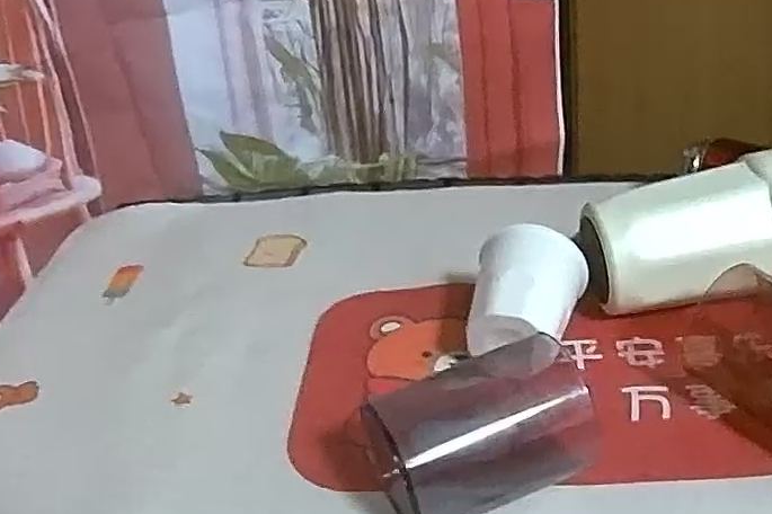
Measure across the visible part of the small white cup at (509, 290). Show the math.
Actual size ≈ 5.7 cm
Edges: (474, 284), (576, 303)
Size in pixels = √((576 − 474)² + (303 − 284)²) = 104 px
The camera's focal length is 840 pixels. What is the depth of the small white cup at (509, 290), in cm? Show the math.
Depth = focal length × actual size / size in pixels = 840 × 5.7 / 104 = 46.0 cm
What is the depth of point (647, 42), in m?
0.736
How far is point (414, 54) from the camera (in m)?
0.787
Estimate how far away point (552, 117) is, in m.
0.847
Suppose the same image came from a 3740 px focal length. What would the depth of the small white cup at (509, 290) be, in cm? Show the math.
Depth = focal length × actual size / size in pixels = 3740 × 5.7 / 104 = 205.0 cm
